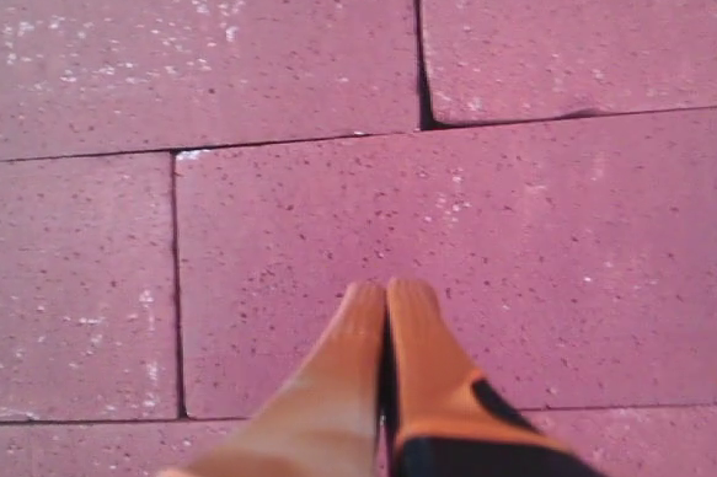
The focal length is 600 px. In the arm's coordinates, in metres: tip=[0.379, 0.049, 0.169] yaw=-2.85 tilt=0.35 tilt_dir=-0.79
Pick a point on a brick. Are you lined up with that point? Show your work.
Brick: at (467, 263)
Going straight down, the gripper lands at: (438, 223)
Offset right in the picture: about 0.013 m
Offset up in the picture: about -0.016 m
Picture right, in the arm's axes = (cos(yaw), sin(yaw)) = (cos(-2.85), sin(-2.85)) = (-0.958, -0.287)
Picture up, in the arm's axes = (-sin(yaw), cos(yaw)) = (0.287, -0.958)
Move = offset right * picture right + offset up * picture up = 0.013 * (-0.958, -0.287) + (-0.016) * (0.287, -0.958) = (-0.017, 0.012) m
Target = tip + move = (0.379, 0.049) + (-0.017, 0.012) = (0.362, 0.061) m
Distance to move = sqrt((-0.017)^2 + 0.012^2) = 0.021 m
Lined up (within 0.02 m)? 0.021 >= 0.02, so no
